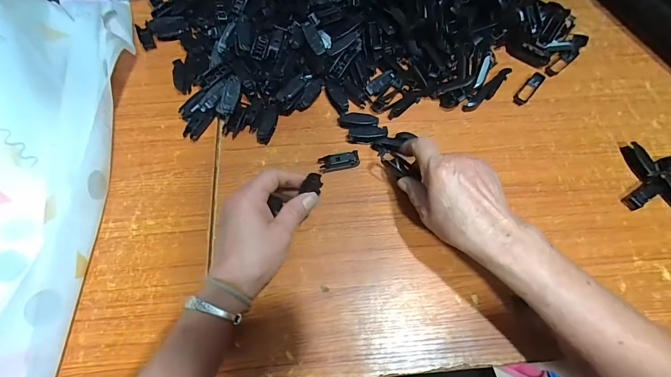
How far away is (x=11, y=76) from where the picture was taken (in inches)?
14.44

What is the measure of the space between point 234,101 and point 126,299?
0.822 ft

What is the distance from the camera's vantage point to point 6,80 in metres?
0.363

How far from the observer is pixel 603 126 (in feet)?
1.468

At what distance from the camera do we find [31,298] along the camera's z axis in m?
0.306

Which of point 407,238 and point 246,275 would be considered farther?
point 407,238

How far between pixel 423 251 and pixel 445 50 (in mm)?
260

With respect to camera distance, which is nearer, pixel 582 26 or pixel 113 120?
pixel 113 120

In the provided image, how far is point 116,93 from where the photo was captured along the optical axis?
450mm

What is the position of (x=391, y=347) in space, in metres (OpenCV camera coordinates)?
(0.056, 0.159, 0.341)

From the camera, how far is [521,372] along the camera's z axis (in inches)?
34.01

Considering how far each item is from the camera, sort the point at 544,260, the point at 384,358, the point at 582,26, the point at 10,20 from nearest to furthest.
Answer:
the point at 544,260 → the point at 384,358 → the point at 10,20 → the point at 582,26

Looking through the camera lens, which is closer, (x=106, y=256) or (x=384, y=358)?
(x=384, y=358)

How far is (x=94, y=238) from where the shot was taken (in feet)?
1.215

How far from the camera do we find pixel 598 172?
42.0 centimetres

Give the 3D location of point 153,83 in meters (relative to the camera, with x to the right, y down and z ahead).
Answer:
(-0.245, -0.141, 0.460)

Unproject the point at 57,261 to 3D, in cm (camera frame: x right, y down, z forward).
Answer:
(-26.8, 7.0, 33.0)

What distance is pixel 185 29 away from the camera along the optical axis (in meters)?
0.480

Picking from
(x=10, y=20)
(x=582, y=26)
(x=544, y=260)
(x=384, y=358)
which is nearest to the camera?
(x=544, y=260)

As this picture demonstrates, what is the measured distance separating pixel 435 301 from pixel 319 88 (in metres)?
0.295

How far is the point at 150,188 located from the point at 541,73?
536 millimetres

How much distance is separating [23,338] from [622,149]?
670 mm

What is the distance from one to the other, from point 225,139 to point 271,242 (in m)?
0.181
